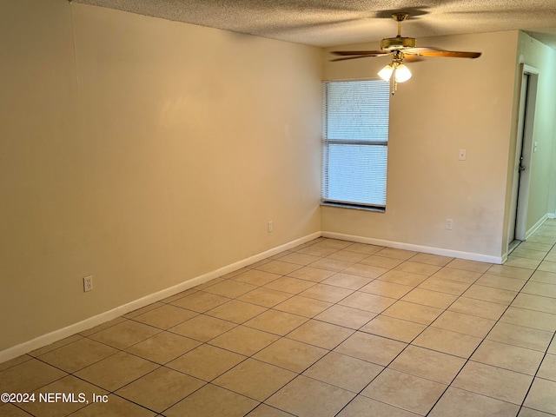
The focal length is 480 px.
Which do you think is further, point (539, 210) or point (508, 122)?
point (539, 210)

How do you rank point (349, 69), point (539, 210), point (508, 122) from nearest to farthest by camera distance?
point (508, 122), point (349, 69), point (539, 210)

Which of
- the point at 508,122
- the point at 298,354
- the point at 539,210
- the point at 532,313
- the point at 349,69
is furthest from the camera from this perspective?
the point at 539,210

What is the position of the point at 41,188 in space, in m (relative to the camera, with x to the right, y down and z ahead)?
(-1.55, -0.13, 3.12)

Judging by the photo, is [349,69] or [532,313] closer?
[532,313]

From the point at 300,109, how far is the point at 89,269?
3.04 meters

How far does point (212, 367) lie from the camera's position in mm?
2959

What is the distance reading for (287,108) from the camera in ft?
17.4

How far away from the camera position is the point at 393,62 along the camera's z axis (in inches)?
139

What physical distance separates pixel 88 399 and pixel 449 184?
13.2 ft

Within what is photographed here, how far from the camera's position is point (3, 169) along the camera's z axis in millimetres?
2918

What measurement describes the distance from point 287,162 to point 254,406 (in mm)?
3298

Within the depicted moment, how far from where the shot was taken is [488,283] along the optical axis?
438cm

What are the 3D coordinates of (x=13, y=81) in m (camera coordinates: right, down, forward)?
(-1.62, -0.78, 2.92)

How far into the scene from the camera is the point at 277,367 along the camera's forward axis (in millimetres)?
2938

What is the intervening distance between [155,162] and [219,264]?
127 centimetres

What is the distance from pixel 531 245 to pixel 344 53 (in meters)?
3.66

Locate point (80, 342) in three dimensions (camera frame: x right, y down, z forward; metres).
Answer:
(-1.36, 0.93, 3.29)

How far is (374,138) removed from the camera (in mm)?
5578

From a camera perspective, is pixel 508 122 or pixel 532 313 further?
pixel 508 122

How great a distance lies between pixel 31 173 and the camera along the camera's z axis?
3.06 metres

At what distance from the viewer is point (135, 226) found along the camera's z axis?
379 cm

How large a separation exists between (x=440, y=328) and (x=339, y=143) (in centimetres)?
296
